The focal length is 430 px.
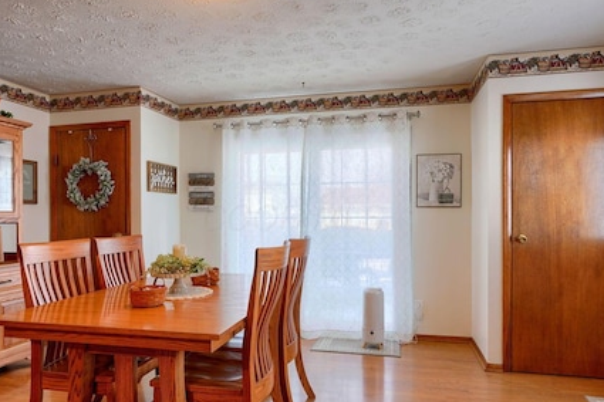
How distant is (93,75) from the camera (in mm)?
3589

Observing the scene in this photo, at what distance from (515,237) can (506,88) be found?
1093 millimetres

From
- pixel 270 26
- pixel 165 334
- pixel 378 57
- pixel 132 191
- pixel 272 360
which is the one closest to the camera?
pixel 165 334

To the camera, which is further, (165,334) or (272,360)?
(272,360)

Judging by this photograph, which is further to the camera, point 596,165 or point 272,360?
point 596,165

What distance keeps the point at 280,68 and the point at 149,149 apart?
1.51 metres

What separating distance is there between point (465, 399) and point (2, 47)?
3850mm

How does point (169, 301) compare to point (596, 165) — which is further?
point (596, 165)

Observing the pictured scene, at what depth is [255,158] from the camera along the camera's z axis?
4.32 meters

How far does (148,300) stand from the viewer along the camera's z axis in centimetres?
192

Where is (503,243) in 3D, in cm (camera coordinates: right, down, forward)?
(148, 32, 318)

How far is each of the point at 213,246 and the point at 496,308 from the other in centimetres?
271

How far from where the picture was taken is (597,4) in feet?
8.06

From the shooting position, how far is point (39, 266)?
211cm

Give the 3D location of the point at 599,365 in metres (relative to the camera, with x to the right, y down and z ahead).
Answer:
(2.10, 1.17, 3.05)

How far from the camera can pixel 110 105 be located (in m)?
4.02

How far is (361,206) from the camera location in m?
4.06

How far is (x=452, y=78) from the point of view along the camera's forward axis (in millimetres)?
3767

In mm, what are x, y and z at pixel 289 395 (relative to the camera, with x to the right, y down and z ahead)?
(-68, 1011, 2193)

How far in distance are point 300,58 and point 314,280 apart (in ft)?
6.67

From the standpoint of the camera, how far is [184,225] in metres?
4.57

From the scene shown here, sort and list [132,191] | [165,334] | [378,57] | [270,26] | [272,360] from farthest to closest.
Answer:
[132,191] → [378,57] → [270,26] → [272,360] → [165,334]

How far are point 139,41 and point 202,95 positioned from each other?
1328 millimetres
